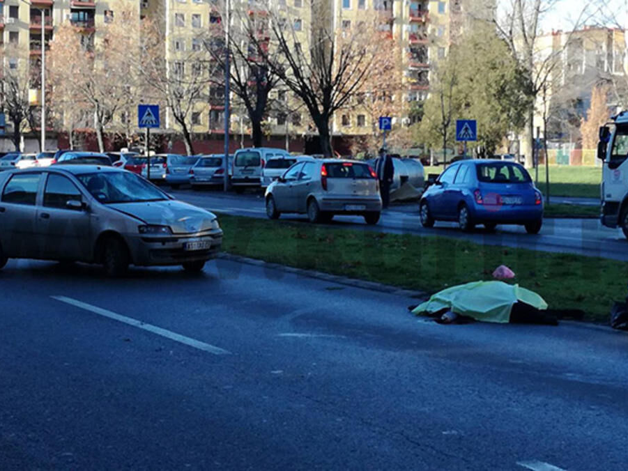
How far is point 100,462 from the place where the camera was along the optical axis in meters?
5.61

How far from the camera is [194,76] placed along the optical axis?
2646 inches

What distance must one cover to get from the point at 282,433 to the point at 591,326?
501 cm

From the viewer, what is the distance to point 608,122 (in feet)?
77.3

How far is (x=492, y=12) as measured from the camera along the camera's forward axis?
6701 centimetres

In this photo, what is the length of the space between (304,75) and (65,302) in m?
40.8

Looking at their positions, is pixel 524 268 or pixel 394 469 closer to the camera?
pixel 394 469

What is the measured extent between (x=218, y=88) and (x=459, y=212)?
147 feet

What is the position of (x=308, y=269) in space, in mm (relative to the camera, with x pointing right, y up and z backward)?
(-79, -489, -15275)

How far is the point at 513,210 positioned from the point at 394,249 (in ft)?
19.6

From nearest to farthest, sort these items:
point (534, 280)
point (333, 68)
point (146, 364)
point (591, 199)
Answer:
point (146, 364), point (534, 280), point (591, 199), point (333, 68)

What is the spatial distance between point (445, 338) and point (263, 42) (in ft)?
136

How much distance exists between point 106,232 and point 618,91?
62724mm

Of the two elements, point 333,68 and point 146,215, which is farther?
point 333,68

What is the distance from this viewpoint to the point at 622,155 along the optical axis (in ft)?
75.1

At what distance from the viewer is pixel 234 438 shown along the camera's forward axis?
6036 mm

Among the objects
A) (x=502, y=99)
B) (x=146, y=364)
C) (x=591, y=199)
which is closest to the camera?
(x=146, y=364)

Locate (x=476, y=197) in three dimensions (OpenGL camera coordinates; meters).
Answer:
(3.50, 0.82, -23.18)

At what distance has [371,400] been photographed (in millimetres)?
6977

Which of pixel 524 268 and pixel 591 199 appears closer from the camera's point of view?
pixel 524 268

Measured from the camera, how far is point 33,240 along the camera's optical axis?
1478 cm

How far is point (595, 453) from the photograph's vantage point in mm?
5715

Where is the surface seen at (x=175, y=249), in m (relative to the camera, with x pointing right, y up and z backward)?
(-1.81, -0.19, -14.16)
